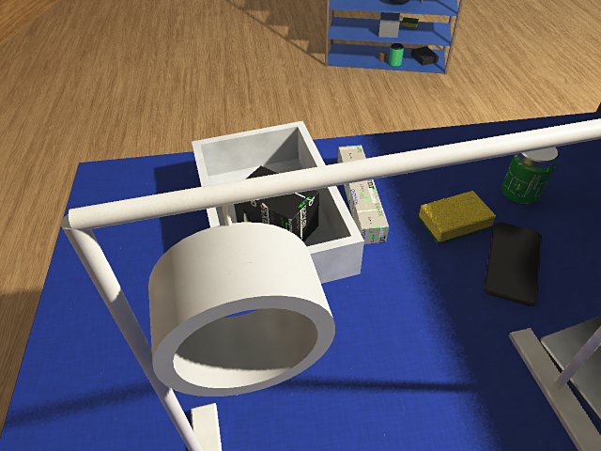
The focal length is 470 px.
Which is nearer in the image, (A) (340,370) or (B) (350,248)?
(A) (340,370)

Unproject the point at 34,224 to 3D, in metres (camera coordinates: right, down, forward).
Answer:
(-1.095, -0.006, 1.950)

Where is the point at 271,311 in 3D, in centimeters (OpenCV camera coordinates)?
(-1.8, 5.5, 30.2)

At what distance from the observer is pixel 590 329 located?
62.6 cm

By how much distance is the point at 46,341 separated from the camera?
2.107 ft

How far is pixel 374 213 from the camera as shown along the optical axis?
0.744 metres

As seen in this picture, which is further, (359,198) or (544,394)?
(359,198)

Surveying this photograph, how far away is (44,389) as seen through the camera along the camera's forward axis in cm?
59.6

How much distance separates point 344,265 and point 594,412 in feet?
1.144

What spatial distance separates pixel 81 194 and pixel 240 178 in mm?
283

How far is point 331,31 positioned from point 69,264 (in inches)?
92.82

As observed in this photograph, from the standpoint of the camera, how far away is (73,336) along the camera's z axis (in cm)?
64.6

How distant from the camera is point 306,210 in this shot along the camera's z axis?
709 millimetres

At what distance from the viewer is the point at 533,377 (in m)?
0.592

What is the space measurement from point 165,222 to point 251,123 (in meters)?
1.694

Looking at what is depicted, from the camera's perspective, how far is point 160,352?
227mm
